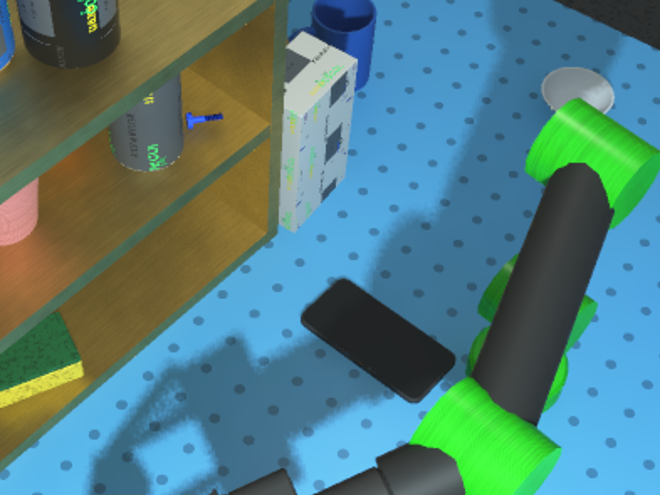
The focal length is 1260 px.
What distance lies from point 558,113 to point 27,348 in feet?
1.734

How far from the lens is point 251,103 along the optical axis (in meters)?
1.175

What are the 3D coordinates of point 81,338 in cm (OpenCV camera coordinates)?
(-24.0, 8.8, 120.9)

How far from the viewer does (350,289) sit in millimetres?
1276

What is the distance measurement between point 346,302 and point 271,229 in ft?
0.375

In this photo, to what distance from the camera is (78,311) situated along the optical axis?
122.8 cm

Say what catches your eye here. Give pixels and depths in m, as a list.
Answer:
- bowl (576,84): 1.477 m

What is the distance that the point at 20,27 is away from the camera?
39.30 inches

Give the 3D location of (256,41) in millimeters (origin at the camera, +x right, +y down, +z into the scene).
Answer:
(-65, -180, 1110)

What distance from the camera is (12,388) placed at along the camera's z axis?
1.142 m

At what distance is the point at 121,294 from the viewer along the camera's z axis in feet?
4.080

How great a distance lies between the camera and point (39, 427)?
3.764ft

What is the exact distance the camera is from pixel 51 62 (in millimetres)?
963
